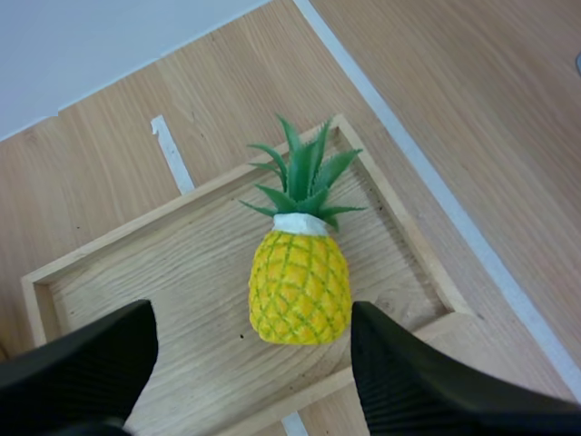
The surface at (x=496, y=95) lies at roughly 265 millimetres from the camera.
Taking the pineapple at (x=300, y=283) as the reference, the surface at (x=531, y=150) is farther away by 69 millimetres.
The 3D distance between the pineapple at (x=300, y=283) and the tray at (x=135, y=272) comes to 140 millimetres.
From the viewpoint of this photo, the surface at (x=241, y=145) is 284 millimetres away.
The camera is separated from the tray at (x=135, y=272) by 256 millimetres.
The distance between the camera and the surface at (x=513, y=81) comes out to 267 millimetres.
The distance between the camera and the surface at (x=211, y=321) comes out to 239 millimetres.
